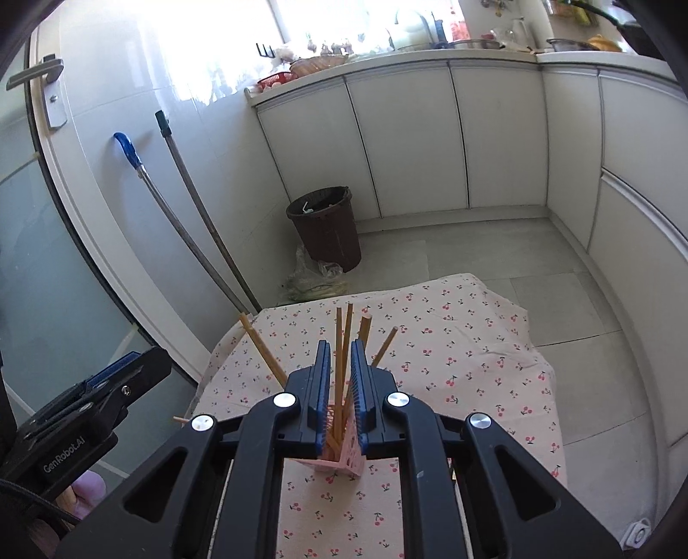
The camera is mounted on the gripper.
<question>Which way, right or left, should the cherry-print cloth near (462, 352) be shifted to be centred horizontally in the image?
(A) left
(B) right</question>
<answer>A</answer>
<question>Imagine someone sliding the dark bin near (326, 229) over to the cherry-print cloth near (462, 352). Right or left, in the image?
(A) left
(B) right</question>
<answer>B</answer>
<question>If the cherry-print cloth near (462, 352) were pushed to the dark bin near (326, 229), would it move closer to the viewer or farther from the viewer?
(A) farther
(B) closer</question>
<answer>A</answer>
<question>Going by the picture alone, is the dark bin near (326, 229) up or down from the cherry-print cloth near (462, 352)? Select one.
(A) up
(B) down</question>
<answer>A</answer>
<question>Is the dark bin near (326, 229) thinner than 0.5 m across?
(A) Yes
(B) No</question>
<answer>A</answer>
